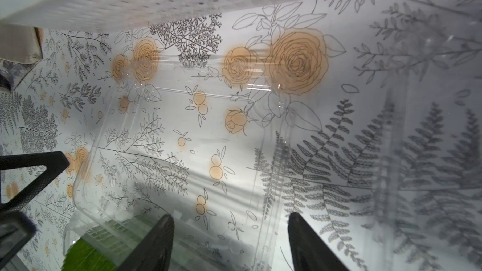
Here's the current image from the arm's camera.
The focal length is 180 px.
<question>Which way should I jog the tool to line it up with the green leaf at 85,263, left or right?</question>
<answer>left</answer>
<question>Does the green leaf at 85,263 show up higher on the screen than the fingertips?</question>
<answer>no</answer>
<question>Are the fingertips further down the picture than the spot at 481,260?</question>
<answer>no</answer>
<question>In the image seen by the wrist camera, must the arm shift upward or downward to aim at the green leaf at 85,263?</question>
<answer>down</answer>
